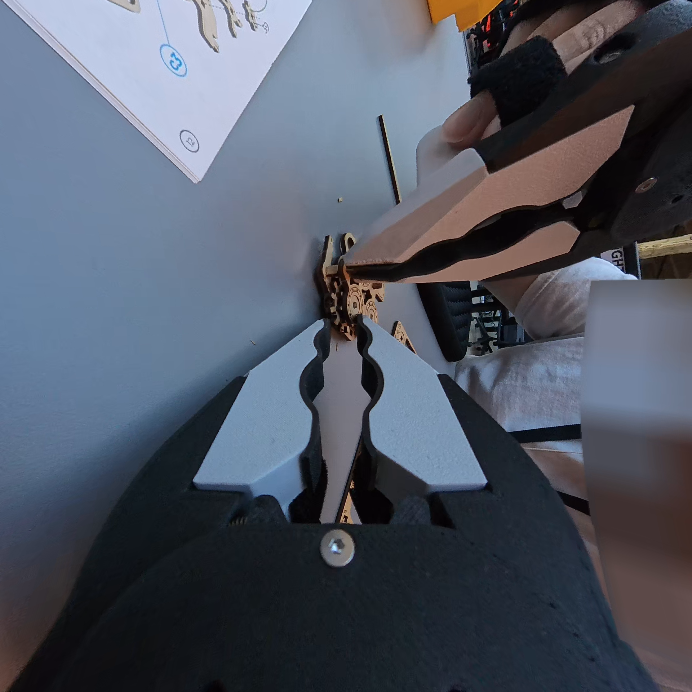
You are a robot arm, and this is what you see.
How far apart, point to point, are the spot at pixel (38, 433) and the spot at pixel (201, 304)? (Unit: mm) 52mm
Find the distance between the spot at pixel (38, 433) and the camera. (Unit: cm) 6.6cm
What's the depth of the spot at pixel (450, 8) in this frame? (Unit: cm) 32.7cm
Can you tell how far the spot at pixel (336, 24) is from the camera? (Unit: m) 0.174m
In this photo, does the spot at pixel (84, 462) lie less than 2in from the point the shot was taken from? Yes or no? no
